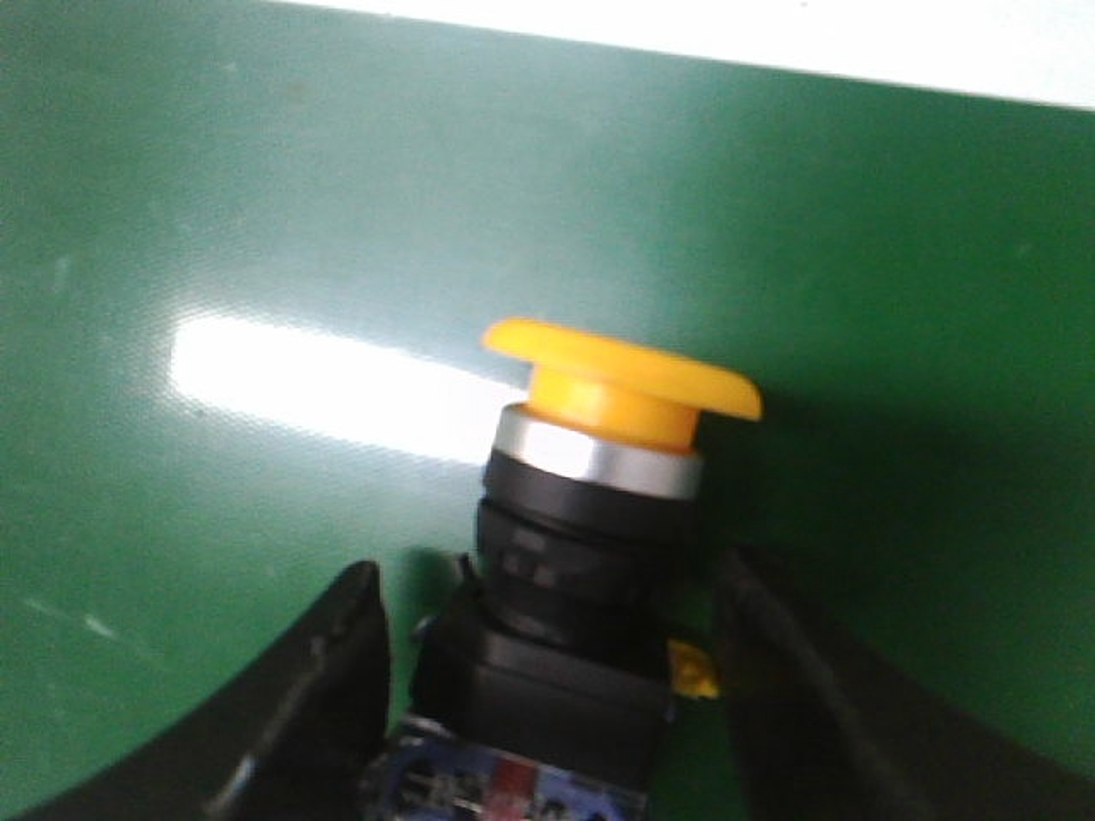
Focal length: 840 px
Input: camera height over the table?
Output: Around 13.5cm
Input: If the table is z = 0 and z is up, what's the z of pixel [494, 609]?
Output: Around 3.2cm
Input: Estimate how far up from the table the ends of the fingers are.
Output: Around 1.8cm
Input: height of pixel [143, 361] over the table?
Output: Around 0.0cm
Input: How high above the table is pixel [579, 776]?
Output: Around 3.6cm
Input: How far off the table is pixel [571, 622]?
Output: Around 3.4cm
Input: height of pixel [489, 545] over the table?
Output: Around 3.1cm
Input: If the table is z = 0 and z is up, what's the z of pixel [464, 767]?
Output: Around 3.7cm
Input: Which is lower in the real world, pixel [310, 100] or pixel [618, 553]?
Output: Pixel [310, 100]
